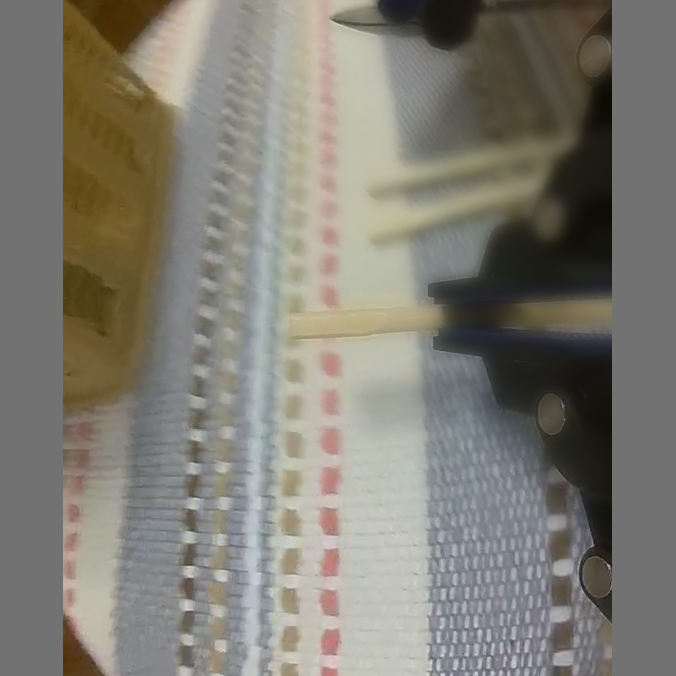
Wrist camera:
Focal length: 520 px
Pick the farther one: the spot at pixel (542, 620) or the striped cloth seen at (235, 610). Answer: striped cloth seen at (235, 610)
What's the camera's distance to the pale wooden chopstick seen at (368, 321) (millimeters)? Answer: 135
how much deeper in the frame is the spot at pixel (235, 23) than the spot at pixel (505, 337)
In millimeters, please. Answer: 204
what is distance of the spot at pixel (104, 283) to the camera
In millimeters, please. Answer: 204
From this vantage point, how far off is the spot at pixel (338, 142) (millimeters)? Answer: 214
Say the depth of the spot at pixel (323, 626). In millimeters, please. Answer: 145
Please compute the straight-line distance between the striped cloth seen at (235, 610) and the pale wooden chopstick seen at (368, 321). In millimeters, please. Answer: 108
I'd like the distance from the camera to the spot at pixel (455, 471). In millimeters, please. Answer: 146
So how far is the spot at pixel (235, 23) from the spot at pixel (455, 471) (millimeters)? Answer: 310
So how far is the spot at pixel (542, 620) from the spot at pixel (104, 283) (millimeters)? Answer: 203
